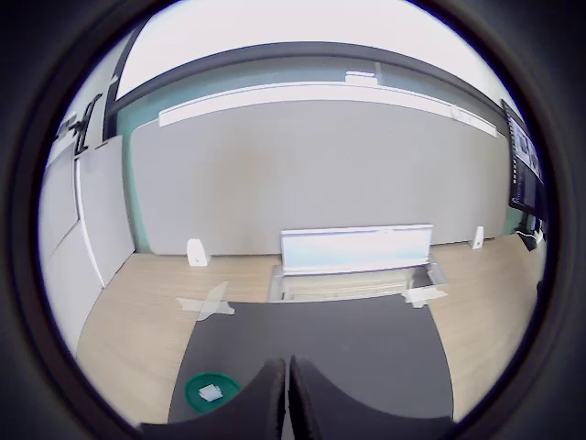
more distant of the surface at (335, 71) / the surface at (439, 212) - the surface at (439, 212)
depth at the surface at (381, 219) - 48.2 centimeters
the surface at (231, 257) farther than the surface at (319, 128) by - 14.8 centimeters
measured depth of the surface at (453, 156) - 40.5 centimeters
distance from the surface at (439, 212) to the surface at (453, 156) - 13.1 centimeters
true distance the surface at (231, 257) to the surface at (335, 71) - 45.5 centimeters
